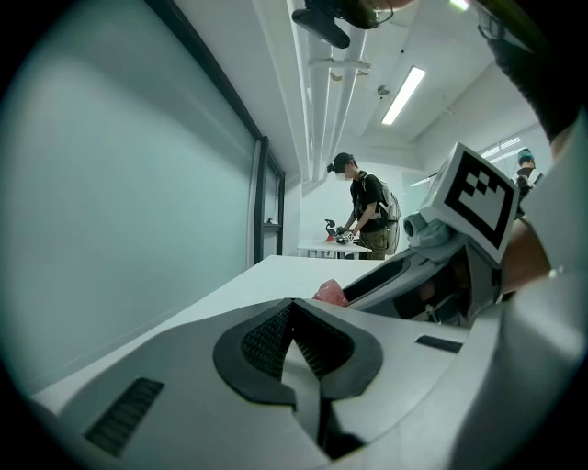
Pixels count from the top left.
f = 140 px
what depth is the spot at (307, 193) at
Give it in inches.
120 inches.
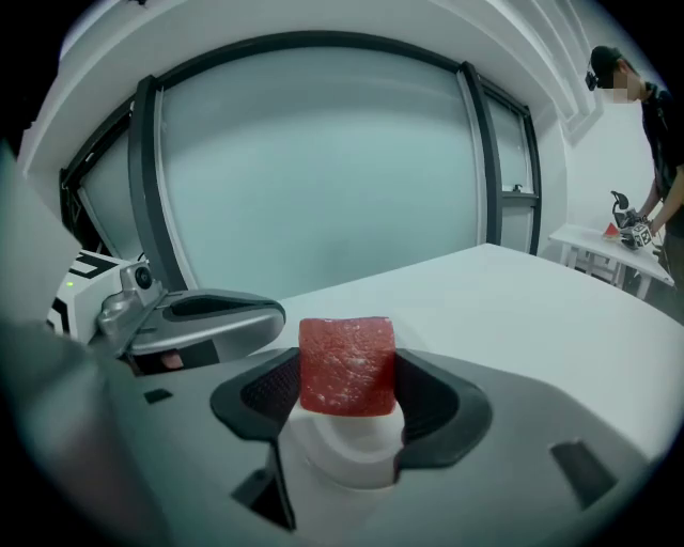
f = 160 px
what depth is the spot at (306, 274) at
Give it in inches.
27 inches.
